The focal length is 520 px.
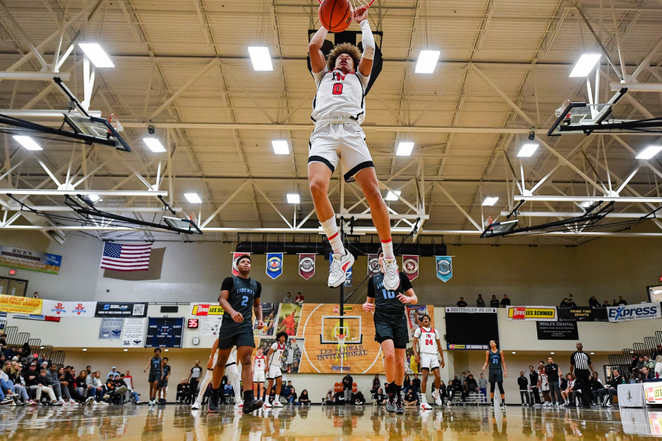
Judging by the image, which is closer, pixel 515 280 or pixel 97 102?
pixel 97 102

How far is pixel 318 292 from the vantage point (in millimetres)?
28225

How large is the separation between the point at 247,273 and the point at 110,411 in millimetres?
4249

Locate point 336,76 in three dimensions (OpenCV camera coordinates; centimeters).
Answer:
(5, -122, 439)

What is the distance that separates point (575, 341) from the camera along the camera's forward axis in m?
24.2

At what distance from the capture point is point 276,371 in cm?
1248

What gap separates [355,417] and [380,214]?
129 inches

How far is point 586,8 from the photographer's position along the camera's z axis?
12.4 metres

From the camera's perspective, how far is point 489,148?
19.0m

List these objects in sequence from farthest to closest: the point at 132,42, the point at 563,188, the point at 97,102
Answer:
the point at 563,188
the point at 97,102
the point at 132,42

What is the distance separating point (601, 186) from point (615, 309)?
1087 centimetres

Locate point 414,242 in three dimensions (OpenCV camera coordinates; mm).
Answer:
(4046, 1073, 24984)

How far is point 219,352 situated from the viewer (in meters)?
5.90

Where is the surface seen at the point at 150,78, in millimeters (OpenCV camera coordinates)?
(-4947, -3896, 14432)

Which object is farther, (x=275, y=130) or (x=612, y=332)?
(x=612, y=332)

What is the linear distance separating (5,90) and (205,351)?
47.7 ft

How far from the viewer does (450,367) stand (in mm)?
24691

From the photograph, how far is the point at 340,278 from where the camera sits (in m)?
4.57

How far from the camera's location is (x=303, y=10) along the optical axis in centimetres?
1271

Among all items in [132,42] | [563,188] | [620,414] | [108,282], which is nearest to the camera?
[620,414]

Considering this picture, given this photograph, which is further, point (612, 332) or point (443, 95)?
point (612, 332)

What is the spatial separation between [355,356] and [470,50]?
14486mm

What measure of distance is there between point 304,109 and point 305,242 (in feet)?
32.3
